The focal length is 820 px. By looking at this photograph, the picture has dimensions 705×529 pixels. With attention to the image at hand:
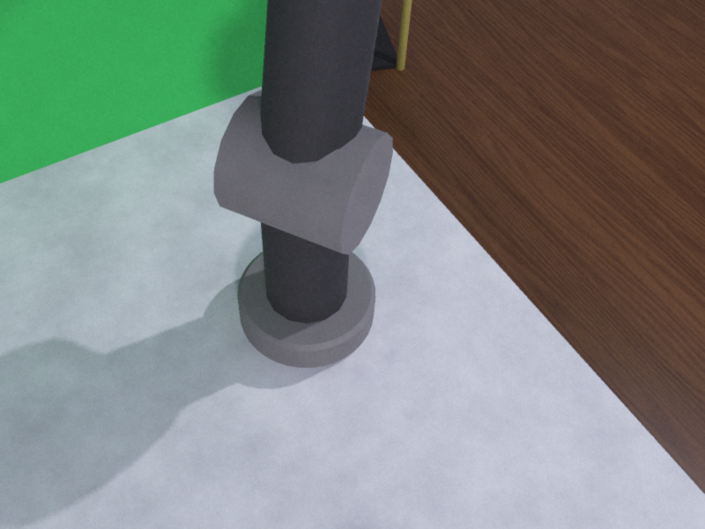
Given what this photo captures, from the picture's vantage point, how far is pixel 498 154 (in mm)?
1931

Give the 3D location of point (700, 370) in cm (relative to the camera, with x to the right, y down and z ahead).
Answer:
(67.6, 20.7, 159.4)

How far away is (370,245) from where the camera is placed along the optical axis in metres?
0.786

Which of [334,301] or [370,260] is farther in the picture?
[370,260]

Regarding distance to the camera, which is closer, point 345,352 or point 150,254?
point 345,352

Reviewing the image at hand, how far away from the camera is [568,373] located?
0.708 m

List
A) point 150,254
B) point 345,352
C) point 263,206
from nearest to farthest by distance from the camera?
point 263,206 < point 345,352 < point 150,254

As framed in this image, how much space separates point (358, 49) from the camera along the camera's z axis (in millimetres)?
502

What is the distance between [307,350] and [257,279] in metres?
0.082

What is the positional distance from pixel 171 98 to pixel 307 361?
342 mm

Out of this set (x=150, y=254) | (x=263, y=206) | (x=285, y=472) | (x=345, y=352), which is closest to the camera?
(x=263, y=206)

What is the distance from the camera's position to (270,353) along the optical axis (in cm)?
69.4

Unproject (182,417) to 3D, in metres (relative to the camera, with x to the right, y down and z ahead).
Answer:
(-0.139, 0.125, 0.670)

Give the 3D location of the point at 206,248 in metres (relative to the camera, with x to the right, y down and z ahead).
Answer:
(-0.138, -0.015, 0.776)

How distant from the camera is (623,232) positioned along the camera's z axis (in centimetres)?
180.1

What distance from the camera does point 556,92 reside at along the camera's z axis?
81.67 inches

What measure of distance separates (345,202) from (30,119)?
39.9 cm

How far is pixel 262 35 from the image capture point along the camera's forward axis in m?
0.866

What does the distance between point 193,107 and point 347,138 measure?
1.269ft

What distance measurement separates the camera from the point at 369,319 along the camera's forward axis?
27.61 inches

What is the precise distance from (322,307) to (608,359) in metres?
1.077

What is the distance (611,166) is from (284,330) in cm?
143.5
